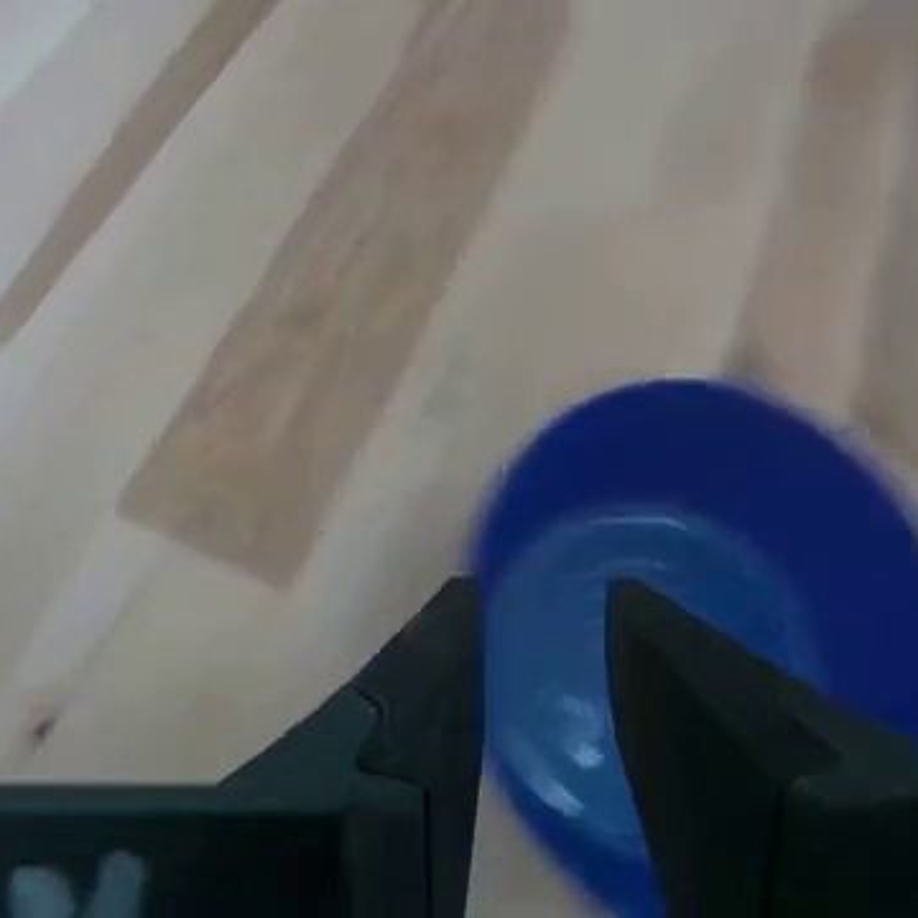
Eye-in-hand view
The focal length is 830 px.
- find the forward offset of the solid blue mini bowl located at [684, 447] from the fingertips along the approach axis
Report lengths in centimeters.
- 9.6 centimetres
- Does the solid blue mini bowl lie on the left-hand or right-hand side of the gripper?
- right
